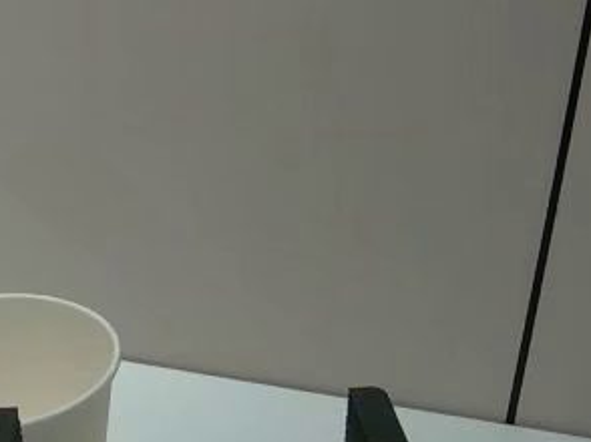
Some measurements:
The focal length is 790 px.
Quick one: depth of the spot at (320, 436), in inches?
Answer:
around 16.6 inches
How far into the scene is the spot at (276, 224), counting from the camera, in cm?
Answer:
around 42.3 centimeters
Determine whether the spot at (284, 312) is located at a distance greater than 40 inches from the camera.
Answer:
no
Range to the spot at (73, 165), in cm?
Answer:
around 42.7 centimeters
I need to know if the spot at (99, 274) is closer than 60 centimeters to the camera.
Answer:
yes
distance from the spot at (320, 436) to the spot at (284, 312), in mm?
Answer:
around 68 millimeters
